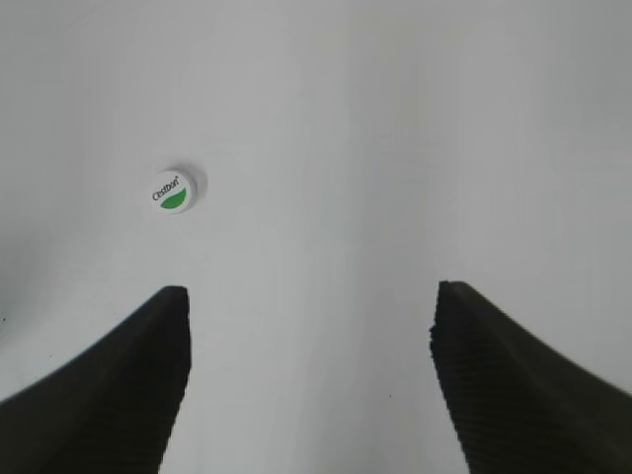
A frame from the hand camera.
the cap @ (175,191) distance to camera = 0.336 m
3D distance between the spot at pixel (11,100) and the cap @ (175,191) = 0.134 m
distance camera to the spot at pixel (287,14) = 0.336 m
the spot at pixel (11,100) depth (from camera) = 0.345 m
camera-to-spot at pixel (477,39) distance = 0.335 m
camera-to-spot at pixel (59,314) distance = 0.357 m
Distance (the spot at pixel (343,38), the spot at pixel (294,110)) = 0.059 m
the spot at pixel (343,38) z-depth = 0.336 m
